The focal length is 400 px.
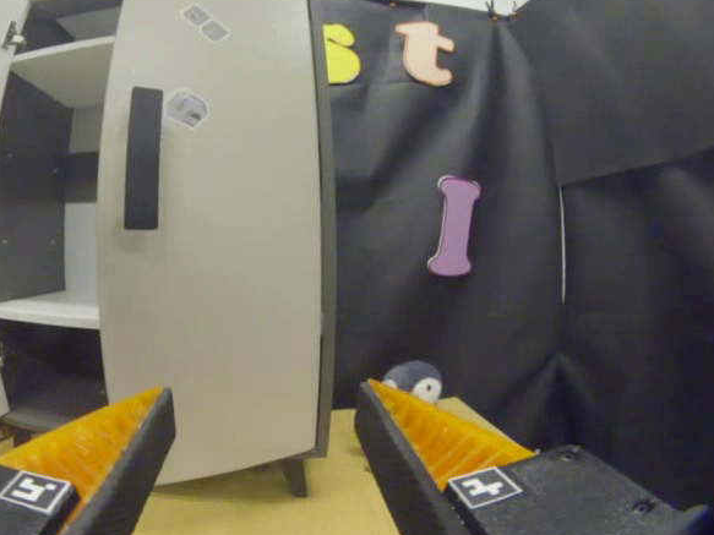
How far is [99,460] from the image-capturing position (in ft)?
0.265

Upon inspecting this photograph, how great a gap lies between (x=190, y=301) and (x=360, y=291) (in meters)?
0.673

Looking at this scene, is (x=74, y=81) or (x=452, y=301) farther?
(x=452, y=301)

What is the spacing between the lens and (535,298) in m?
1.061

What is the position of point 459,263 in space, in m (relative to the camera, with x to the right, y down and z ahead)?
(0.284, -0.007, 1.051)

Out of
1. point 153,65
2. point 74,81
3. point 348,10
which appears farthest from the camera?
point 348,10

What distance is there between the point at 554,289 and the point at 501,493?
112.3 centimetres

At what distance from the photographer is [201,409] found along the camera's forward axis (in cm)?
39.9

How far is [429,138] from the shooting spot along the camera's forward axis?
1.003m

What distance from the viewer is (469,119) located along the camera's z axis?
0.993 metres

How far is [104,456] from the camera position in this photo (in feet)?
0.276

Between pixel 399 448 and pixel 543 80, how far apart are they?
1.213 m

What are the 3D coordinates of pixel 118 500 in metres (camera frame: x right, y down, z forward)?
(-0.055, 0.072, 0.071)

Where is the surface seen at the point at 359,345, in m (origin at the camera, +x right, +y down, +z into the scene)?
(0.013, 0.242, 1.057)

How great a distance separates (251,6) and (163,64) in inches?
6.43

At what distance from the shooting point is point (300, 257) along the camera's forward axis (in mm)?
453

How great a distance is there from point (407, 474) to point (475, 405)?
3.740 ft

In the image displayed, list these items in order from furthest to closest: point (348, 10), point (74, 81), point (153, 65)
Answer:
1. point (348, 10)
2. point (74, 81)
3. point (153, 65)

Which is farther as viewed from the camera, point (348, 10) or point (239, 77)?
point (348, 10)

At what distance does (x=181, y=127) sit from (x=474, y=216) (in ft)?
2.765

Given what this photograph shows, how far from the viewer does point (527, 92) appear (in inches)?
38.69

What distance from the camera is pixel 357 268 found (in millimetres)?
1017

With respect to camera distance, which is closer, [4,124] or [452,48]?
[4,124]
